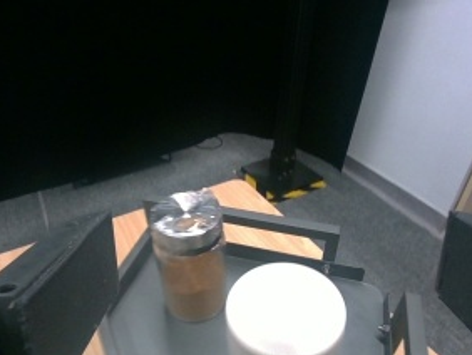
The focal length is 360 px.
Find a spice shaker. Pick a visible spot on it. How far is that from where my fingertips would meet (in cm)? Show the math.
Where the fingertips would meet: at (271, 229), depth ≈ 11.2 cm
Spice shaker: at (186, 215), depth ≈ 29.8 cm
Ahead = object depth − fingertip depth = 29.8 − 11.2 = 18.6 cm
Right of the fingertips ≈ -5.5 cm
Down from the fingertips ≈ 0.2 cm
Distance = √(ahead² + right² + down²) = √(18.6² + (-5.5)² + 0.2²) = 19.4 cm
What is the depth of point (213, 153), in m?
2.011
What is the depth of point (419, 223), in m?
1.714
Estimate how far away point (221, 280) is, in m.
0.328
